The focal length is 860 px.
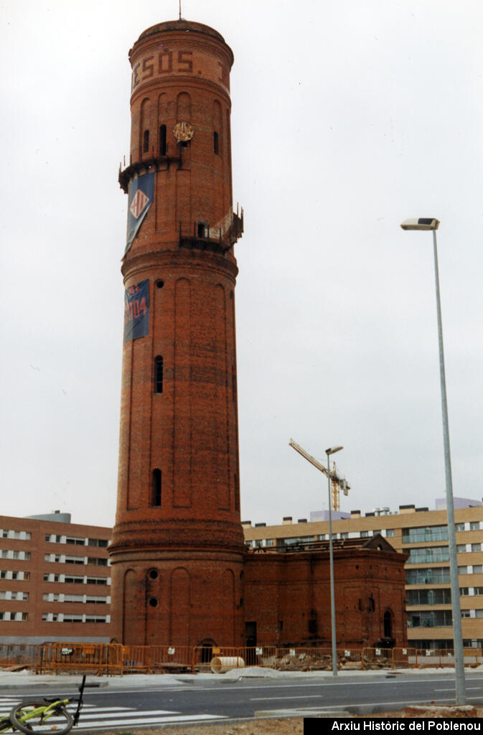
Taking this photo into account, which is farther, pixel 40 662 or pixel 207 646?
pixel 207 646

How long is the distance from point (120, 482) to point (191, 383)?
21.9 ft

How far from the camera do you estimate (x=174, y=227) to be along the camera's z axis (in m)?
47.9

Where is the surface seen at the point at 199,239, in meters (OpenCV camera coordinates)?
(-2.29, -7.06, 47.28)

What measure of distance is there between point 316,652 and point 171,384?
54.5 ft

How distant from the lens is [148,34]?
5125 centimetres

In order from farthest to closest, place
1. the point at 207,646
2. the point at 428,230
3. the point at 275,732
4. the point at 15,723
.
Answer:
the point at 207,646 → the point at 428,230 → the point at 275,732 → the point at 15,723

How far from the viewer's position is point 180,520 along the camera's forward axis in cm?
4397

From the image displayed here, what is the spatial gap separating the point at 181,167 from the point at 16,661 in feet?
103

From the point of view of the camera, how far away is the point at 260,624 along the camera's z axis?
4797 centimetres

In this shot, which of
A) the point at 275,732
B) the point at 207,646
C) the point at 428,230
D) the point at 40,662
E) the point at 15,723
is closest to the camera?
the point at 15,723

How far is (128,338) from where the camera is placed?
48.4m

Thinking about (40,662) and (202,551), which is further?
(202,551)

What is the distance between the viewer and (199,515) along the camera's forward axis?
4431cm

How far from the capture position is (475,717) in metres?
15.6

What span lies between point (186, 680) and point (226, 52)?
37.0 metres

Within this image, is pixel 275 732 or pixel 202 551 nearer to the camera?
pixel 275 732

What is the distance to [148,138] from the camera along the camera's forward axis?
50.1 meters

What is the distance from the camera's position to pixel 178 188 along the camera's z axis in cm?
4862

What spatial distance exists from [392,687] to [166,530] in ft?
59.5

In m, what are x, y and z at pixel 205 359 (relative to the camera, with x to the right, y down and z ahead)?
(-1.94, -0.41, 46.47)

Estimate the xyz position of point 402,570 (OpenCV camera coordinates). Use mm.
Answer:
(9710, 12290, 51844)

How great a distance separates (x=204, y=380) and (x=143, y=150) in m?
14.4
